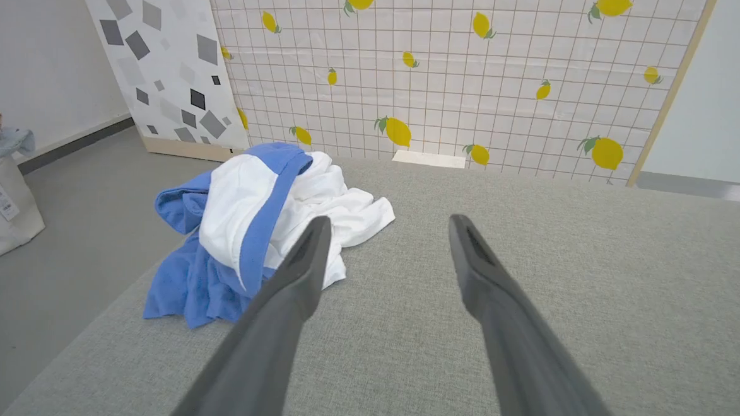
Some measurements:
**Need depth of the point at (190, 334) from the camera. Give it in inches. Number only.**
9.9

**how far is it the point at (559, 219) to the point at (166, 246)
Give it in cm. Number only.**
97.9

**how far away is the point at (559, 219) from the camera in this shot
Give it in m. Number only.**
0.335

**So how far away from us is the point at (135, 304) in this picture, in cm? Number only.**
28.8

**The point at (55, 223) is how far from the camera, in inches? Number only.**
39.8

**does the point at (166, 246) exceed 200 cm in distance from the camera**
No

